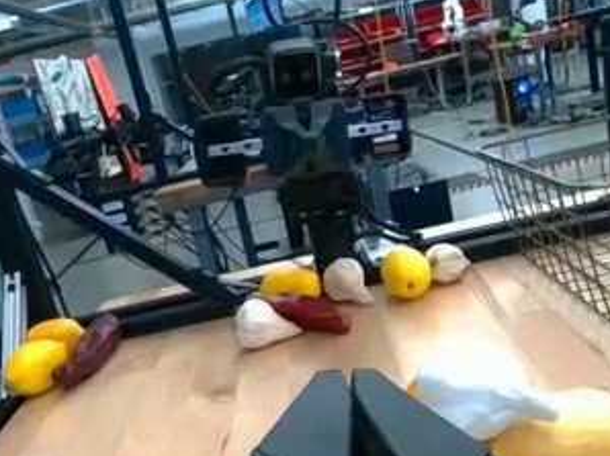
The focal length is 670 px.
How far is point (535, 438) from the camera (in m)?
0.340
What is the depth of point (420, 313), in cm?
65.1
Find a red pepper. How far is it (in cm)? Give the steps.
Pixel: (310, 311)
Opposite edges: (275, 309), (348, 318)
Span in pixels = √((348 − 275)² + (318 − 309)²) = 74 px
True span ≈ 7.7 cm
Depth = focal length × true span ÷ span in pixels = 670 × 7.7 ÷ 74 = 69.7 cm
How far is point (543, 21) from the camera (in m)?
4.788
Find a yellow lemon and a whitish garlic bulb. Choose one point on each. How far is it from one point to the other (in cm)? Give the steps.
Yellow lemon: at (406, 266), depth ≈ 68.0 cm
Whitish garlic bulb: at (265, 328), depth ≈ 65.1 cm
Gap across the image ≈ 15.6 cm
Depth gap = 68.0 − 65.1 = 2.9 cm
Total distance = √(gap across the image² + depth gap²) = √(15.6² + 2.9²) = 15.9 cm
